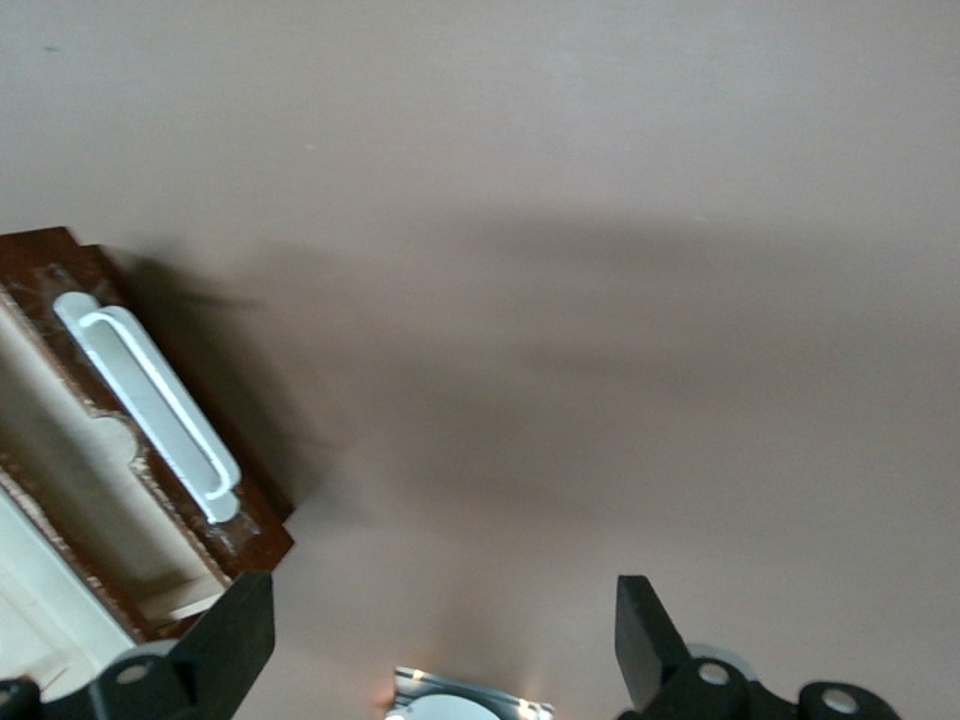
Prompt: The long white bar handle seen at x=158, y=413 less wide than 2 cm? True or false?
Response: False

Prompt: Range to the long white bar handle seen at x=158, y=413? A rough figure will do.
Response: The long white bar handle seen at x=158, y=413 sits about 45 cm away.

